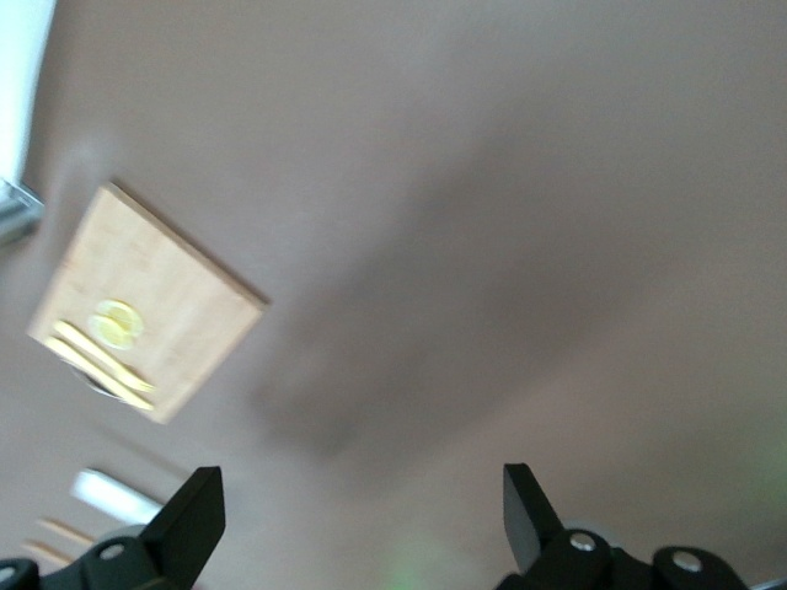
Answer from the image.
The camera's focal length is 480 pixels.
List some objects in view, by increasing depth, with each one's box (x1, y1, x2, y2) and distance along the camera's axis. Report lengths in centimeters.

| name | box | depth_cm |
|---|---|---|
| gray metal object | [0, 179, 44, 248] | 59.3 |
| wooden cutting board | [28, 184, 267, 423] | 61.9 |
| yellow lemon slice | [95, 300, 144, 338] | 64.4 |
| white rectangular object | [71, 470, 162, 525] | 87.8 |
| wooden stick | [38, 517, 95, 546] | 104.0 |

